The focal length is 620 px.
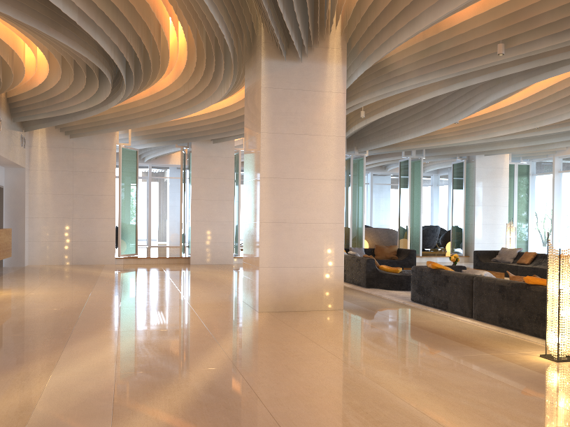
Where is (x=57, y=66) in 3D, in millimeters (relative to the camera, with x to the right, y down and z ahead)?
(-4297, -2779, 11883)

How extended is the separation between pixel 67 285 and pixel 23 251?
5.40 meters

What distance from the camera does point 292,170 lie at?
8.74 m

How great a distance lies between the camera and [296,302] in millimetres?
8735

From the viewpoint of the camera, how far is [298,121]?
8771mm

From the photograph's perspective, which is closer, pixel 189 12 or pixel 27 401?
pixel 27 401

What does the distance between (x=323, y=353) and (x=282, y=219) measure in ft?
10.1

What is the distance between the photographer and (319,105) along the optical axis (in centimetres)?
885

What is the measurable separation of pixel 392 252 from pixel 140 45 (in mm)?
9103

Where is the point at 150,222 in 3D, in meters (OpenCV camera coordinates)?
(-5.37, 0.37, 24.94)

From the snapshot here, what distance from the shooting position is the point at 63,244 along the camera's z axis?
1733 cm

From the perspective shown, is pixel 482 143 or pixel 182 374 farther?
pixel 482 143

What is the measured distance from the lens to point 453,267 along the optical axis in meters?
9.87

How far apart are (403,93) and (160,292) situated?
5.82m

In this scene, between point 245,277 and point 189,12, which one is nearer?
point 189,12

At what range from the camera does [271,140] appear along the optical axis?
8.67 metres

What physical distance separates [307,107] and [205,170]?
9591 mm

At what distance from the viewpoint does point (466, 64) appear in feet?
29.5

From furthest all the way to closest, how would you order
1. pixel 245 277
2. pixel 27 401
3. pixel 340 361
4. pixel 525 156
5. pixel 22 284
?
pixel 525 156
pixel 22 284
pixel 245 277
pixel 340 361
pixel 27 401

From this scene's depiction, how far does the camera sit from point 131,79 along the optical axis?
37.4 ft

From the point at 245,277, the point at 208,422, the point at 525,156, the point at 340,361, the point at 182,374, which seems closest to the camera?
the point at 208,422

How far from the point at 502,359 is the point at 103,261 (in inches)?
545

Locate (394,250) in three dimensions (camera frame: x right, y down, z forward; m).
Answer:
(2.87, 0.98, 16.25)
